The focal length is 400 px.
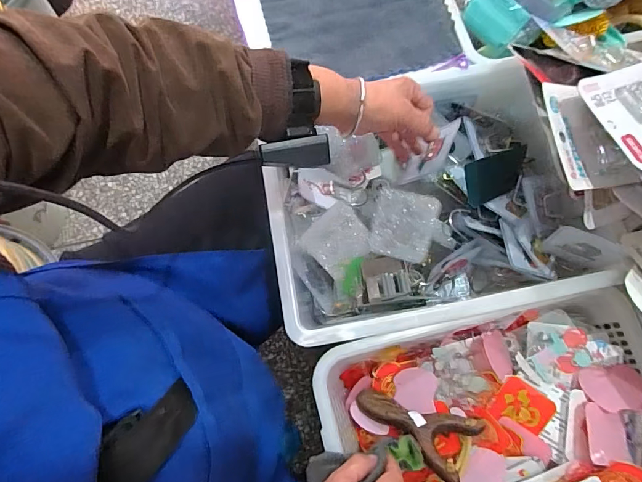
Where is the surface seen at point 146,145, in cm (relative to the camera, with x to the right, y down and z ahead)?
(-13.5, -7.4, 30.8)

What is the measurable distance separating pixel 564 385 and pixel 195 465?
0.420 meters

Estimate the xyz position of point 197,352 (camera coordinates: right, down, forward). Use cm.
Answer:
(-12.1, 10.9, 39.0)

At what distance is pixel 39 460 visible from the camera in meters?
0.173

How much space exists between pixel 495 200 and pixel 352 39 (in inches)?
12.44

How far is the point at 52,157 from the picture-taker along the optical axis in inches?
9.20

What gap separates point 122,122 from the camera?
0.903 ft

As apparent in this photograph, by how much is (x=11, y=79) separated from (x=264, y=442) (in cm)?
41.2

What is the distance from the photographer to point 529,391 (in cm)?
47.9

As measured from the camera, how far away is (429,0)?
23.50 inches

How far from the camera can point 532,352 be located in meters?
0.484

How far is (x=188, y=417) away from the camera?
1.022 feet

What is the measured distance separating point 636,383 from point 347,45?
57.2cm

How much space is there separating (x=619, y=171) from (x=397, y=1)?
392 millimetres

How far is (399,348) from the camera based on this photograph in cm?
49.1

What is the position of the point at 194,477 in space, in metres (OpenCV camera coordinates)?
(-0.097, 0.181, 0.305)

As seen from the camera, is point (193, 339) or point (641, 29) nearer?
point (193, 339)

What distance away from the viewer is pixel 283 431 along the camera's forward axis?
52.2 cm

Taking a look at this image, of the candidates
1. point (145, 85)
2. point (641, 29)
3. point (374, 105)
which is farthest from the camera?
point (641, 29)

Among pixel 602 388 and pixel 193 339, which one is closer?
pixel 193 339

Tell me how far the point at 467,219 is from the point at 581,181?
0.172 meters

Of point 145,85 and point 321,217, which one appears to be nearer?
point 145,85

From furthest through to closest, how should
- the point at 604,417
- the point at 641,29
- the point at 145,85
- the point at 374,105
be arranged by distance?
the point at 641,29 > the point at 604,417 > the point at 374,105 > the point at 145,85
